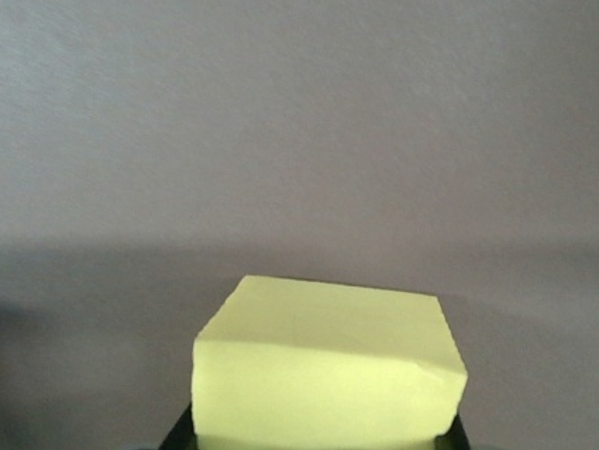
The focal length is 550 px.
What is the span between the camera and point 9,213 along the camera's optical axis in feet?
0.632

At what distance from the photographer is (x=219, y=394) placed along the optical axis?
0.127 metres

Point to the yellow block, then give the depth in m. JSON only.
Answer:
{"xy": [329, 367], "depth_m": 0.123}

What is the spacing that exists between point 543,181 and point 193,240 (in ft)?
0.398

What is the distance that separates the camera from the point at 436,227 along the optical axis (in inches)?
7.25

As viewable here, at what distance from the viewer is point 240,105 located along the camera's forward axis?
183mm

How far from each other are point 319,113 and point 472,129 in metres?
0.052

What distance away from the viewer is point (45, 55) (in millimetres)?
185

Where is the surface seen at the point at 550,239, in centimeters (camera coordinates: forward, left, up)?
(18.2, -8.8, -0.5)

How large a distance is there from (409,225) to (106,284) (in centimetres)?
10.5

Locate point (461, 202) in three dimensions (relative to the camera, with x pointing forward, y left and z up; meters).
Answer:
(0.183, -0.056, 0.008)

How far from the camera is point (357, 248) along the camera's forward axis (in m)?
0.187

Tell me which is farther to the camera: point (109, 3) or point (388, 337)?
point (109, 3)

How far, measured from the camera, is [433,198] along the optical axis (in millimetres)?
183

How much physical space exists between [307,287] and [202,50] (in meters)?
0.084

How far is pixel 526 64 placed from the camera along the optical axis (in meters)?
0.175

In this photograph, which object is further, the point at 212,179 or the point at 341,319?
the point at 212,179
